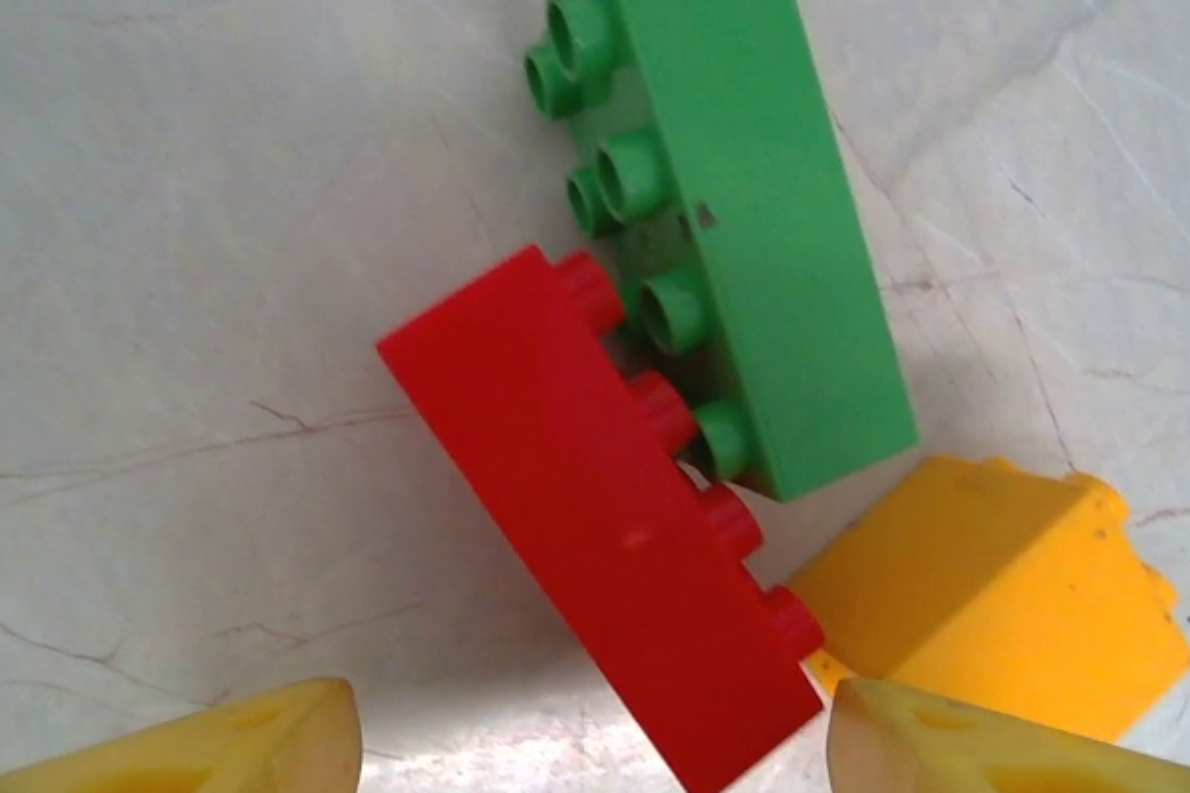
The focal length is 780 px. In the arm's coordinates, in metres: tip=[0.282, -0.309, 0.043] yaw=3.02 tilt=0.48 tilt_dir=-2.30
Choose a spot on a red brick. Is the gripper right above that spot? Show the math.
Red brick: pixel (600, 545)
Where the gripper would land: (549, 656)
Error right in the picture ≈ -0.002 m
Error up in the picture ≈ 0.023 m
Picture right, in the arm's axes = (cos(yaw), sin(yaw)) = (cos(3.02), sin(3.02)) = (-0.993, 0.121)
Picture up, in the arm's axes = (-sin(yaw), cos(yaw)) = (-0.121, -0.993)
Move = error right × picture right + error up × picture up = -0.002 × (-0.993, 0.121) + 0.023 × (-0.121, -0.993) = (-0.001, -0.023) m
New position = tip + move = (0.282, -0.309) + (-0.001, -0.023) = (0.281, -0.332) m
Distance to move = √((-0.001)² + (-0.023)²) = 0.023 m
Lined up (within 0.02 m)? 0.023 ≥ 0.02, so no
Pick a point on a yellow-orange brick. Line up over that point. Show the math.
Yellow-orange brick: pixel (998, 585)
Where the gripper would land: (549, 656)
Error right in the picture ≈ 0.049 m
Error up in the picture ≈ 0.015 m
Picture right, in the arm's axes = (cos(yaw), sin(yaw)) = (cos(3.02), sin(3.02)) = (-0.993, 0.121)
Picture up, in the arm's axes = (-sin(yaw), cos(yaw)) = (-0.121, -0.993)
Move = error right × picture right + error up × picture up = 0.049 × (-0.993, 0.121) + 0.015 × (-0.121, -0.993) = (-0.050, -0.009) m
New position = tip + move = (0.282, -0.309) + (-0.050, -0.009) = (0.232, -0.318) m
Distance to move = √((-0.050)² + (-0.009)²) = 0.051 m
Lined up already (within 0.02 m)? 0.051 ≥ 0.02, so no
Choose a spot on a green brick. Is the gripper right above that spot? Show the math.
Green brick: pixel (759, 207)
Where the gripper would land: (549, 656)
Error right in the picture ≈ 0.015 m
Error up in the picture ≈ 0.058 m
Picture right, in the arm's axes = (cos(yaw), sin(yaw)) = (cos(3.02), sin(3.02)) = (-0.993, 0.121)
Picture up, in the arm's axes = (-sin(yaw), cos(yaw)) = (-0.121, -0.993)
Move = error right × picture right + error up × picture up = 0.015 × (-0.993, 0.121) + 0.058 × (-0.121, -0.993) = (-0.022, -0.056) m
New position = tip + move = (0.282, -0.309) + (-0.022, -0.056) = (0.260, -0.365) m
Distance to move = √((-0.022)² + (-0.056)²) = 0.060 m
Lined up (within 0.02 m)? 0.060 ≥ 0.02, so no
